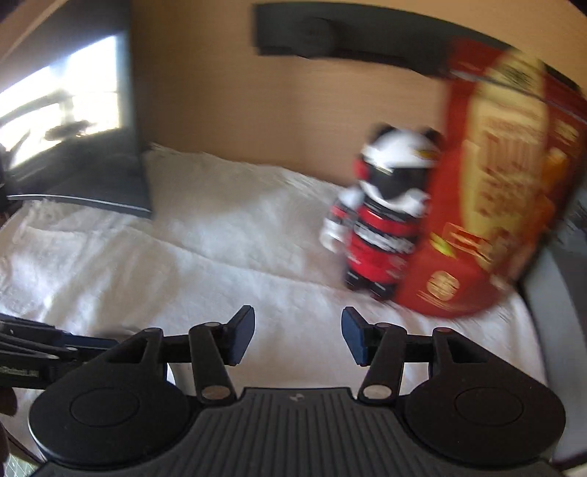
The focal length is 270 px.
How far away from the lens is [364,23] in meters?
0.247

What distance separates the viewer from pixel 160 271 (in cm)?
39.0

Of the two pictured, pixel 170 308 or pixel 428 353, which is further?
pixel 170 308

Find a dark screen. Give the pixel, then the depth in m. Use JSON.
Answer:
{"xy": [73, 146], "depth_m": 0.344}

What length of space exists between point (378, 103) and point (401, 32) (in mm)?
112

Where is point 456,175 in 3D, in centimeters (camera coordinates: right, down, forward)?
(14.4, -6.4, 21.3)

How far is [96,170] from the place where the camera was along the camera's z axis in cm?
36.6

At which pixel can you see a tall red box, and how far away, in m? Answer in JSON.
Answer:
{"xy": [495, 183], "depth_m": 0.200}

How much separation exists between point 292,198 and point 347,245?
132mm

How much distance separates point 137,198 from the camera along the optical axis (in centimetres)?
37.5

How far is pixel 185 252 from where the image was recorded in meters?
0.409

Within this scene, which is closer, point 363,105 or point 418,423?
point 418,423

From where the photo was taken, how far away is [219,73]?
0.360 metres

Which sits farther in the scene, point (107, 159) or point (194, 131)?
point (194, 131)

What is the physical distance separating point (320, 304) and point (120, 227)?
35.6cm

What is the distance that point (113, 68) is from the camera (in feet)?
0.806

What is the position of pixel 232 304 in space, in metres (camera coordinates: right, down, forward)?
(-0.092, 0.082, 0.380)

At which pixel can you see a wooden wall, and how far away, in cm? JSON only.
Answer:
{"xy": [256, 109], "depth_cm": 39.1}

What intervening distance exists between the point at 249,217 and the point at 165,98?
0.281 m

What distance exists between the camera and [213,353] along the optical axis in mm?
75
